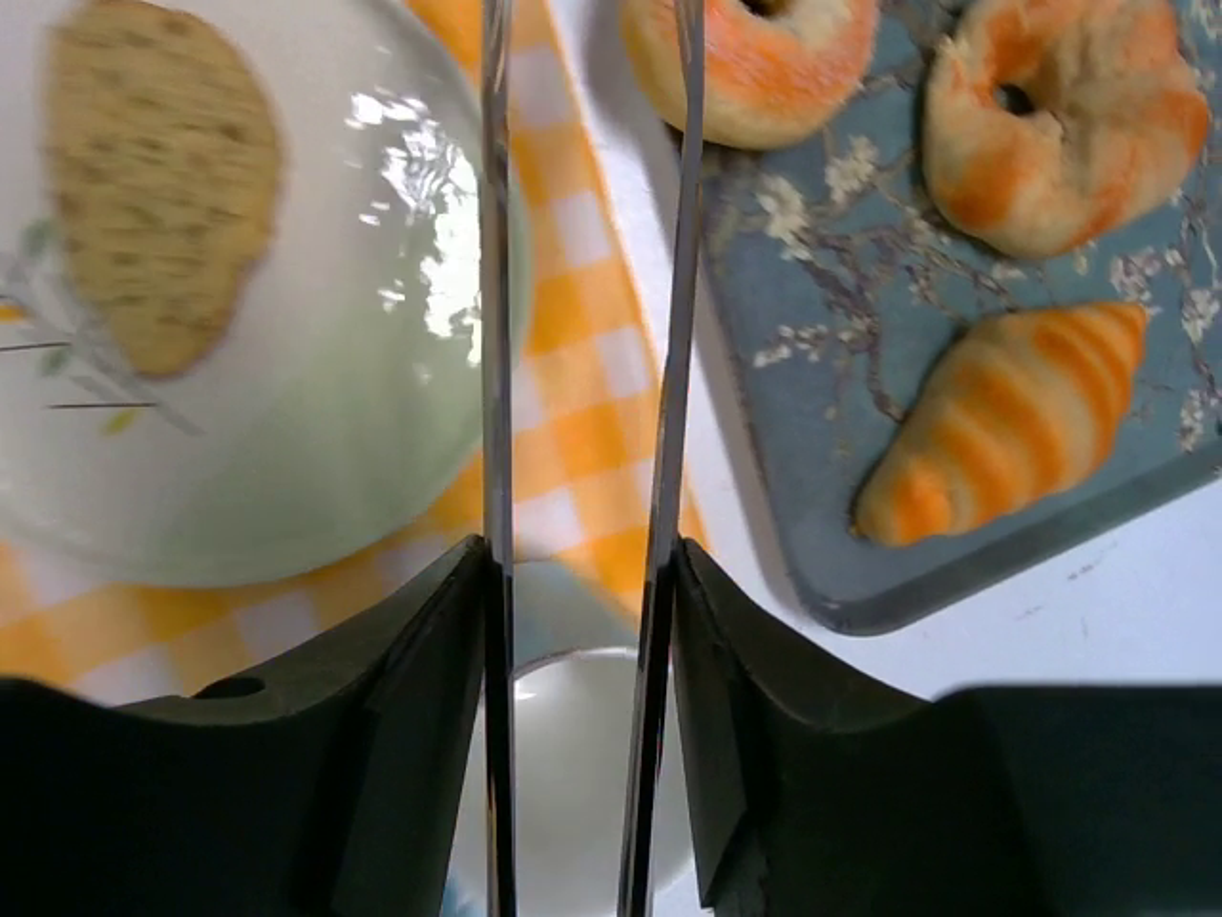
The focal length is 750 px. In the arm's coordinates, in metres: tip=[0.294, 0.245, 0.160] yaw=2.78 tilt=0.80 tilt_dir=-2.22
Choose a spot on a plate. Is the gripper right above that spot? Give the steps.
Plate: at (249, 469)
Where the gripper would land: (495, 470)
Error right in the picture: about -0.083 m
Error up in the picture: about 0.002 m
Picture right, in the arm's axes = (cos(yaw), sin(yaw)) = (cos(2.78), sin(2.78)) = (-0.935, 0.354)
Picture up, in the arm's axes = (-sin(yaw), cos(yaw)) = (-0.354, -0.935)
Move = error right * picture right + error up * picture up = -0.083 * (-0.935, 0.354) + 0.002 * (-0.354, -0.935) = (0.077, -0.031) m
Goal = tip + move = (0.294, 0.245) + (0.077, -0.031) = (0.371, 0.214) m
Length of the move = sqrt(0.077^2 + (-0.031)^2) = 0.083 m
Lined up (within 0.02 m)? 0.083 >= 0.02, so no
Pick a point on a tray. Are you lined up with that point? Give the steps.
Tray: at (842, 277)
Where the gripper would land: (495, 470)
Error right in the picture: about 0.144 m
Error up in the picture: about 0.075 m
Picture right, in the arm's axes = (cos(yaw), sin(yaw)) = (cos(2.78), sin(2.78)) = (-0.935, 0.354)
Picture up, in the arm's axes = (-sin(yaw), cos(yaw)) = (-0.354, -0.935)
Move = error right * picture right + error up * picture up = 0.144 * (-0.935, 0.354) + 0.075 * (-0.354, -0.935) = (-0.161, -0.019) m
Goal = tip + move = (0.294, 0.245) + (-0.161, -0.019) = (0.133, 0.226) m
Length of the move = sqrt((-0.161)^2 + (-0.019)^2) = 0.162 m
Lined up (within 0.02 m)? 0.162 >= 0.02, so no
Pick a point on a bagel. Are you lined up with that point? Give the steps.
Bagel: at (1058, 172)
Where the gripper would land: (495, 470)
Error right in the picture: about 0.211 m
Error up in the picture: about 0.114 m
Picture right, in the arm's axes = (cos(yaw), sin(yaw)) = (cos(2.78), sin(2.78)) = (-0.935, 0.354)
Picture up, in the arm's axes = (-sin(yaw), cos(yaw)) = (-0.354, -0.935)
Move = error right * picture right + error up * picture up = 0.211 * (-0.935, 0.354) + 0.114 * (-0.354, -0.935) = (-0.238, -0.032) m
Goal = tip + move = (0.294, 0.245) + (-0.238, -0.032) = (0.056, 0.213) m
Length of the move = sqrt((-0.238)^2 + (-0.032)^2) = 0.240 m
Lined up (within 0.02 m)? 0.240 >= 0.02, so no
